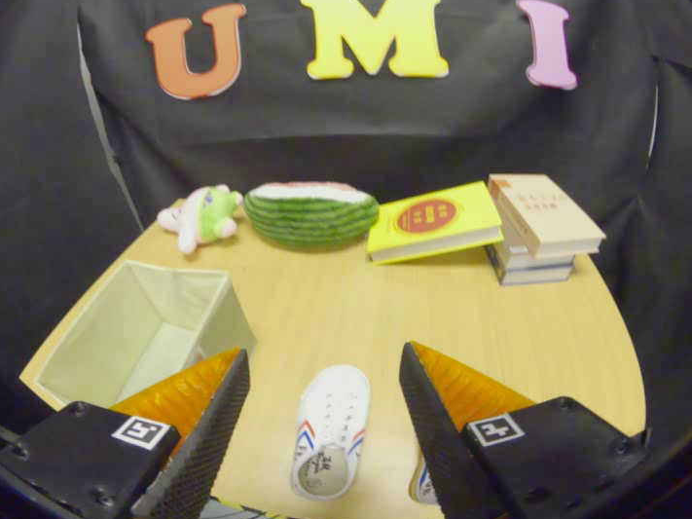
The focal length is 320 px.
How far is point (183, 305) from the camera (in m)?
0.458
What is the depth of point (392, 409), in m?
0.364
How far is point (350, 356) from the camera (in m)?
0.453
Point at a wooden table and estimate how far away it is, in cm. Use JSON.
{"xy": [524, 339], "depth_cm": 42.3}
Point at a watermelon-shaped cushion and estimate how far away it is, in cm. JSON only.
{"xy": [312, 213], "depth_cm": 63.6}
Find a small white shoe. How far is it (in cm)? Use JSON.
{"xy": [331, 431], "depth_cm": 30.4}
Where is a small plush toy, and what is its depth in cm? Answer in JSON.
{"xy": [201, 216], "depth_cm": 71.3}
